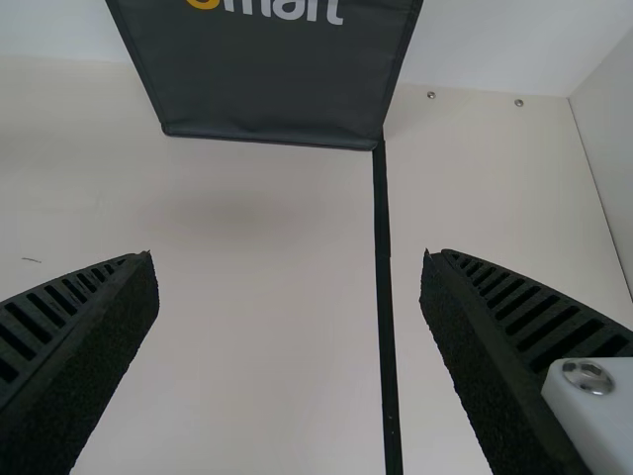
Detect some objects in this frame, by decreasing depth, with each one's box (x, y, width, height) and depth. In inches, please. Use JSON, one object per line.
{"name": "black fabric storage bin", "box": [107, 0, 315, 149], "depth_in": 16.9}
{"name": "black tape strip", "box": [373, 137, 30, 338], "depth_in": 16.9}

